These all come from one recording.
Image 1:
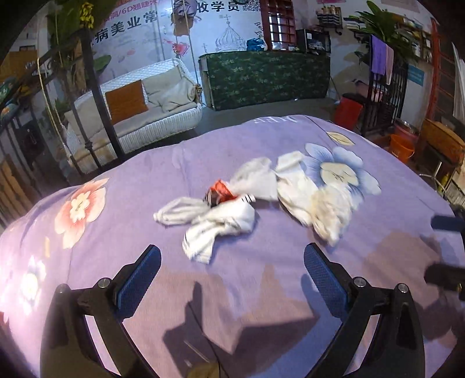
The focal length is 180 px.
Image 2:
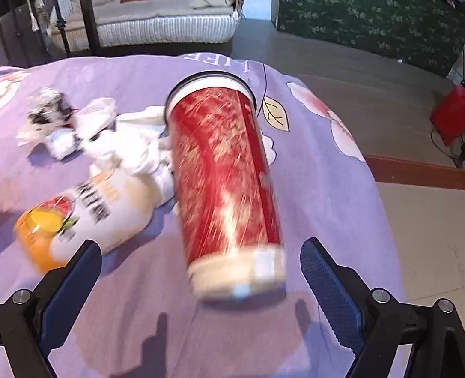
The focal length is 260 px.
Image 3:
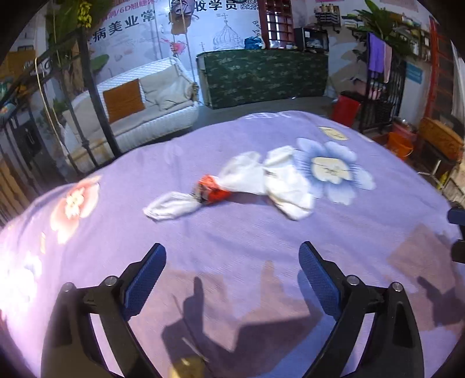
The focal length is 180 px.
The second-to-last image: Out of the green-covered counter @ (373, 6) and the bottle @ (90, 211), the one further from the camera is the green-covered counter.
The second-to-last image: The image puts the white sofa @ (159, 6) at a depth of 121 cm.
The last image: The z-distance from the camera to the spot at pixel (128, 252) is 18 cm.
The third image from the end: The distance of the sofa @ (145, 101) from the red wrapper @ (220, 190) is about 165 cm.
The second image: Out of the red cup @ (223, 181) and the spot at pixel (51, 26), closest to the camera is the red cup @ (223, 181).
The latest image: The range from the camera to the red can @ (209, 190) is 21 cm.
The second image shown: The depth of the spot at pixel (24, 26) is 78 cm.
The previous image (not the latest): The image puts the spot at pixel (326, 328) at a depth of 17 cm.
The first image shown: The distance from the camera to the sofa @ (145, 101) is 136 cm.
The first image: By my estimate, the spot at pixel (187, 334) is 12 cm from the camera.
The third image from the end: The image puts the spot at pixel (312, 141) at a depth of 30 cm.
